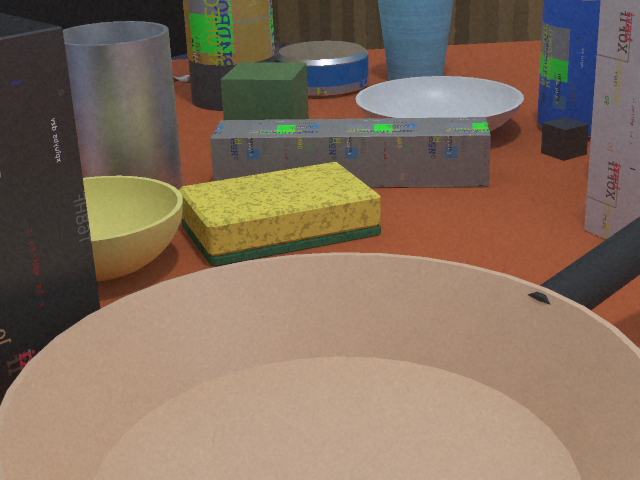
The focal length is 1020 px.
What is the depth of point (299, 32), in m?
4.353
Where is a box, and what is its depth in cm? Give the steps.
Position in the image: (360, 149)
Edge pixels: (211, 155), (489, 151)
Size in the image = √((489 − 211)² + (155 − 151)²) = 278 px
True size ≈ 18.6 cm
Distance = focal length × true size / size in the image = 1020 × 18.6 / 278 = 68.2 cm
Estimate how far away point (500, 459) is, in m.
0.395
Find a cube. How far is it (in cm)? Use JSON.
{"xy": [265, 91], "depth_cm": 75.6}
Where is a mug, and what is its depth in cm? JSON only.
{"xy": [124, 100], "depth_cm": 64.0}
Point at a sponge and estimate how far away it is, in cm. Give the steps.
Position in the image: (278, 212)
Edge pixels: (184, 228), (379, 197)
Size in the image = √((379 − 184)² + (228 − 197)²) = 197 px
True size ≈ 12.1 cm
Distance = focal length × true size / size in the image = 1020 × 12.1 / 197 = 62.6 cm
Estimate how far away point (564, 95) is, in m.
0.757
